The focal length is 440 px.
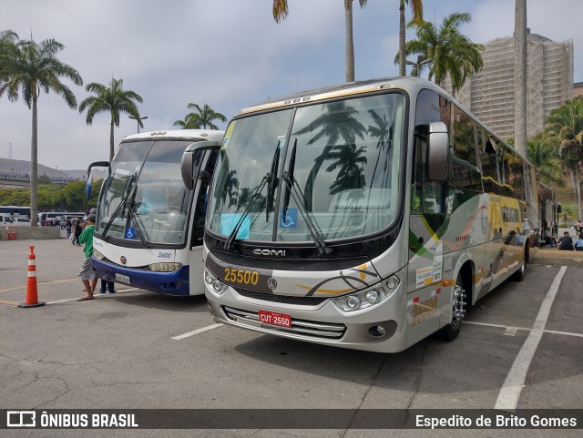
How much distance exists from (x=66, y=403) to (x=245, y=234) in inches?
90.4

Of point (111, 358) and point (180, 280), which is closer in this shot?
point (111, 358)

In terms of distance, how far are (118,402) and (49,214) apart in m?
61.5

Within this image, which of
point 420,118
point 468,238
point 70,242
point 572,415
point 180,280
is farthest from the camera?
point 70,242

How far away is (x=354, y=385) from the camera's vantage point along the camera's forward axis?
14.2ft

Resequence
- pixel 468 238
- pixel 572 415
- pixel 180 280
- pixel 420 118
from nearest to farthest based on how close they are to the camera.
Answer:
pixel 572 415 → pixel 420 118 → pixel 468 238 → pixel 180 280

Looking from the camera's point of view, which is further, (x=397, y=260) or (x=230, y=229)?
(x=230, y=229)

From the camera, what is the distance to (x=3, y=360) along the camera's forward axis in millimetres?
5059

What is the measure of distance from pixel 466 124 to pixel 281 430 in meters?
4.91

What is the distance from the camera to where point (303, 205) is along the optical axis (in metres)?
4.50

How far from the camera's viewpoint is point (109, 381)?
442 centimetres

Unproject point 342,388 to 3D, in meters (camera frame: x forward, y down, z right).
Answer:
(4.27, 1.66, 0.49)

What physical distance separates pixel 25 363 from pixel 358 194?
4.17 meters

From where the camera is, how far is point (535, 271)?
1270 cm

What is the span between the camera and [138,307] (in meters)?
7.91

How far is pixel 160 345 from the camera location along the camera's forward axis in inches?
221

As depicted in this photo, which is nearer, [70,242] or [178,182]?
[178,182]

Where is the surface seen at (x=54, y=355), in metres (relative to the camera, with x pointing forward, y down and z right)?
(5.23, 1.64, -2.84)

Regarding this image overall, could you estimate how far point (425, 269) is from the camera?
4637 mm

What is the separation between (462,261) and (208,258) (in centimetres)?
330

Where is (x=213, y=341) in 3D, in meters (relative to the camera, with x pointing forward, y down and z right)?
(5.79, 1.62, -1.03)

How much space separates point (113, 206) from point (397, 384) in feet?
20.3

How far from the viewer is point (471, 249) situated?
6176mm
